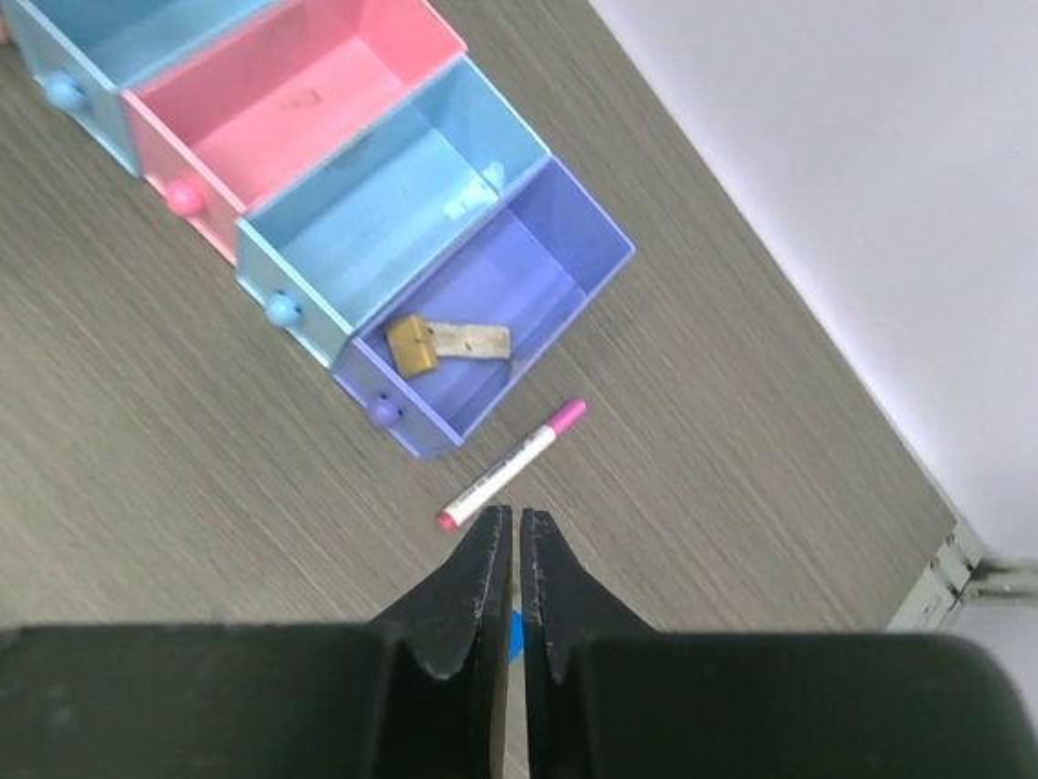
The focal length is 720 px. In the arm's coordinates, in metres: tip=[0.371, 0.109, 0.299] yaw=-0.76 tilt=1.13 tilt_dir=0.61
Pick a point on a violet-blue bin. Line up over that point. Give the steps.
Violet-blue bin: pixel (535, 265)
Where the gripper would land: (326, 567)
Error right in the picture ~ 0.120 m
Error up in the picture ~ 0.200 m
Picture right, in the arm's axes = (cos(yaw), sin(yaw)) = (cos(-0.76), sin(-0.76)) = (0.725, -0.689)
Picture up, in the arm's axes = (-sin(yaw), cos(yaw)) = (0.689, 0.725)
Move = error right * picture right + error up * picture up = 0.120 * (0.725, -0.689) + 0.200 * (0.689, 0.725) = (0.225, 0.062) m
Target = tip + move = (0.371, 0.109) + (0.225, 0.062) = (0.596, 0.171) m
Length of the move = sqrt(0.225**2 + 0.062**2) = 0.233 m
Lined up to begin with (within 0.02 m)? 0.233 >= 0.02, so no
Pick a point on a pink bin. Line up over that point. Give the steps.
Pink bin: pixel (296, 83)
Where the gripper would land: (326, 567)
Error right in the picture ~ -0.040 m
Error up in the picture ~ 0.289 m
Picture right, in the arm's axes = (cos(yaw), sin(yaw)) = (cos(-0.76), sin(-0.76)) = (0.725, -0.689)
Picture up, in the arm's axes = (-sin(yaw), cos(yaw)) = (0.689, 0.725)
Move = error right * picture right + error up * picture up = -0.040 * (0.725, -0.689) + 0.289 * (0.689, 0.725) = (0.170, 0.237) m
Target = tip + move = (0.371, 0.109) + (0.170, 0.237) = (0.541, 0.346) m
Length of the move = sqrt(0.170**2 + 0.237**2) = 0.292 m
Lined up to begin with (within 0.02 m)? 0.292 >= 0.02, so no
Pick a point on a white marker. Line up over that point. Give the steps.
White marker: pixel (531, 447)
Where the gripper would land: (326, 567)
Error right in the picture ~ 0.119 m
Error up in the picture ~ 0.076 m
Picture right, in the arm's axes = (cos(yaw), sin(yaw)) = (cos(-0.76), sin(-0.76)) = (0.725, -0.689)
Picture up, in the arm's axes = (-sin(yaw), cos(yaw)) = (0.689, 0.725)
Move = error right * picture right + error up * picture up = 0.119 * (0.725, -0.689) + 0.076 * (0.689, 0.725) = (0.139, -0.027) m
Target = tip + move = (0.371, 0.109) + (0.139, -0.027) = (0.510, 0.082) m
Length of the move = sqrt(0.139**2 + (-0.027)**2) = 0.142 m
Lined up to begin with (within 0.02 m)? 0.142 >= 0.02, so no
